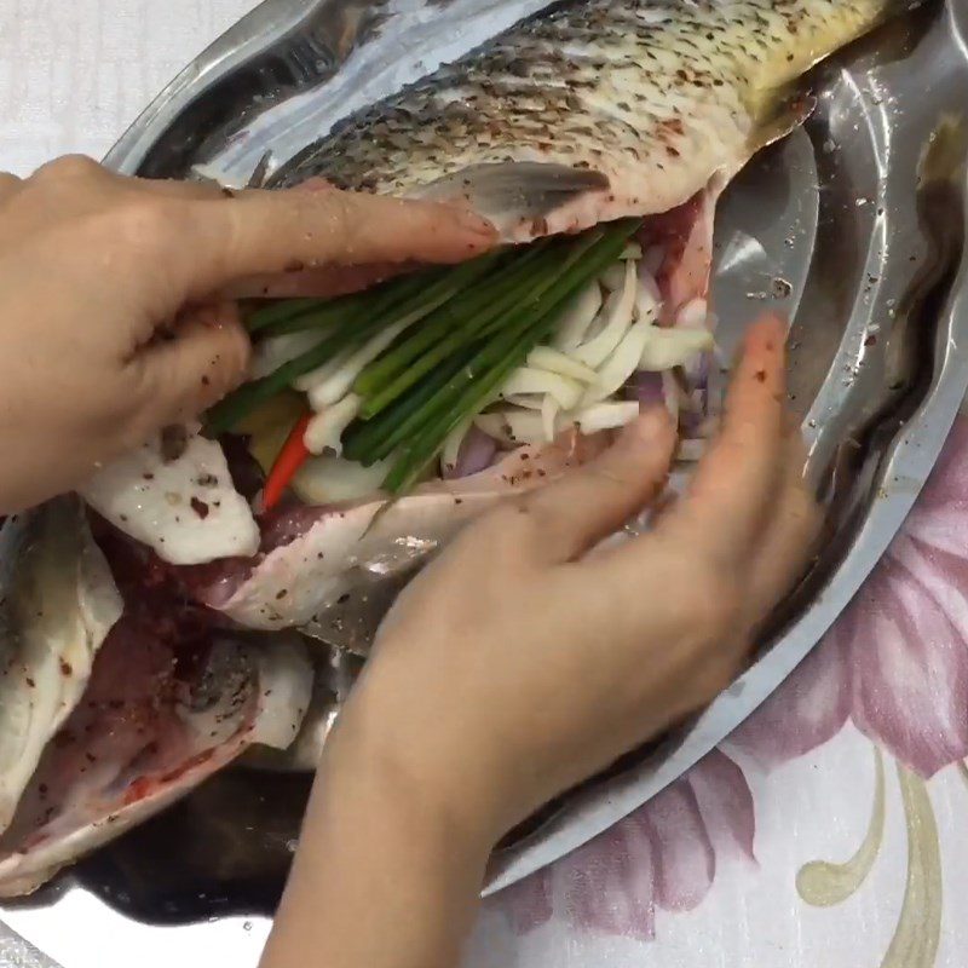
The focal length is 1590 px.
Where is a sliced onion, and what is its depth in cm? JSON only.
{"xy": [611, 322], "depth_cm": 51.3}
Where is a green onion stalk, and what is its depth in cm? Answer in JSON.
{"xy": [432, 343], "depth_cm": 47.8}
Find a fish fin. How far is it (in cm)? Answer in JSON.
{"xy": [517, 190], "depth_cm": 48.1}
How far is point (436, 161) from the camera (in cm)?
49.4
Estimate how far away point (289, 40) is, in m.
0.548
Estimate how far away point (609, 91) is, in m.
0.516
